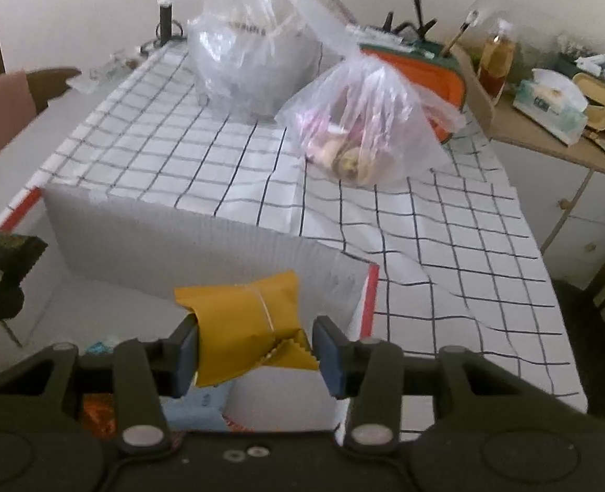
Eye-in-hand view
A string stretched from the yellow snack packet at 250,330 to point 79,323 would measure 9.7in.
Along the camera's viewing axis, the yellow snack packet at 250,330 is 5.3in out.
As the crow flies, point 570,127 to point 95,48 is 45.5in.
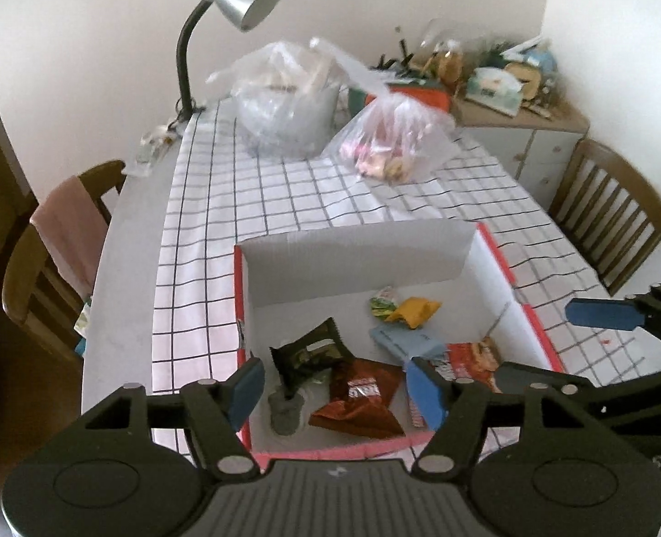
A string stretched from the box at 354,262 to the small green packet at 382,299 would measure 2.3in.
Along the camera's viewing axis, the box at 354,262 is 15.3in out.
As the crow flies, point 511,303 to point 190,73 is 36.1in.
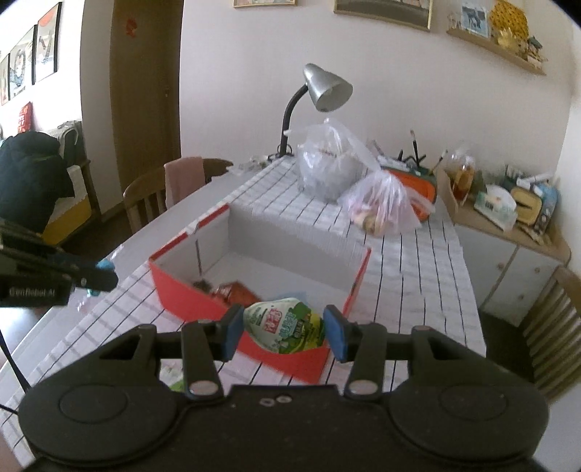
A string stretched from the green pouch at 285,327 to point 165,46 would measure 114.8in.
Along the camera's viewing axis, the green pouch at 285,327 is 5.1in out.
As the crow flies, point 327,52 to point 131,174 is 80.4in.
